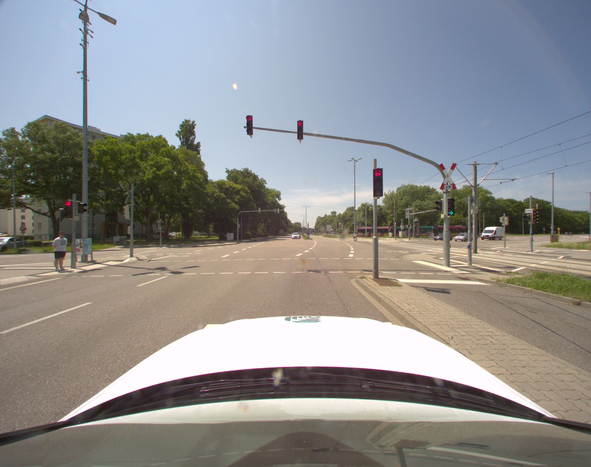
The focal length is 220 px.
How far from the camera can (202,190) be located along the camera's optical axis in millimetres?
35824

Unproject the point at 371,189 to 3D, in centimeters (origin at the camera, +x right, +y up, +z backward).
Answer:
(210, 122, -640)

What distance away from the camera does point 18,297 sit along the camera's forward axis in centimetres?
563

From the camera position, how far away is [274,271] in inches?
335

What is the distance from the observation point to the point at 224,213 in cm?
3838

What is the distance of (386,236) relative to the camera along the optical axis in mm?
61780

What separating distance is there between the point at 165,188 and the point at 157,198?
638cm

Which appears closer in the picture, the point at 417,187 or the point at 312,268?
the point at 312,268

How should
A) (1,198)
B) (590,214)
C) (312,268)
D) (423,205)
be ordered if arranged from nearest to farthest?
1. (312,268)
2. (1,198)
3. (590,214)
4. (423,205)

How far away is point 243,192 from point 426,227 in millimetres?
53752

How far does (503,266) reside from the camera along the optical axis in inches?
422

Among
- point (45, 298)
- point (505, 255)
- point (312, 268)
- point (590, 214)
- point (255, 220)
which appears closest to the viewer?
point (45, 298)

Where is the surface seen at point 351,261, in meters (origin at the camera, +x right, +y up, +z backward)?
(2.63, -1.49, -11.33)

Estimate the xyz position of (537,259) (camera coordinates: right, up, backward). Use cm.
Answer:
(1461, -163, -1359)

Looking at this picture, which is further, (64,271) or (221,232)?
(221,232)

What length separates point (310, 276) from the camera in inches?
297

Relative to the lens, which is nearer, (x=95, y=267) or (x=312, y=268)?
(x=312, y=268)

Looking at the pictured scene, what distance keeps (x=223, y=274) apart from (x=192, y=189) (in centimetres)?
3216

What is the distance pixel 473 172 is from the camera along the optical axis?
17.6m

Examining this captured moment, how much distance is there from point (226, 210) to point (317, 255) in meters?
28.1

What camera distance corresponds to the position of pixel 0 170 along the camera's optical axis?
2762 cm

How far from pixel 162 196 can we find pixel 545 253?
149 ft

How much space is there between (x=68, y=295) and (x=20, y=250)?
2607 centimetres
